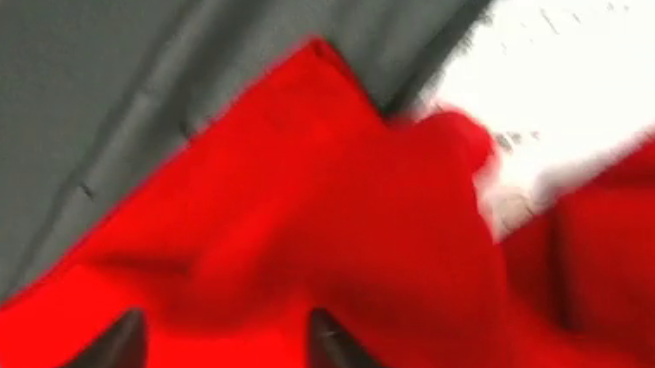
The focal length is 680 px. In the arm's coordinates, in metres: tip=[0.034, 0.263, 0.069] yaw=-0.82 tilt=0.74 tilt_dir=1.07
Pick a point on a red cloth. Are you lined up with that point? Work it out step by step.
Red cloth: pixel (623, 318)
Spot straight below the gripper: (249, 297)
Gap right in the image ≈ 0.089 m
Gap up in the image ≈ -0.004 m
Image right, in the arm's axes = (cos(yaw), sin(yaw)) = (cos(-0.82), sin(-0.82)) = (0.682, -0.731)
Image up, in the arm's axes = (-sin(yaw), cos(yaw)) = (0.731, 0.682)
Move = gap right × image right + gap up × image up = 0.089 × (0.682, -0.731) + (-0.004) × (0.731, 0.682) = (0.058, -0.068) m
New position = tip + move = (0.034, 0.263) + (0.058, -0.068) = (0.092, 0.195) m
Length of the move = √(0.058² + (-0.068)²) = 0.089 m
Lined up (within 0.02 m)? 0.089 ≥ 0.02, so no
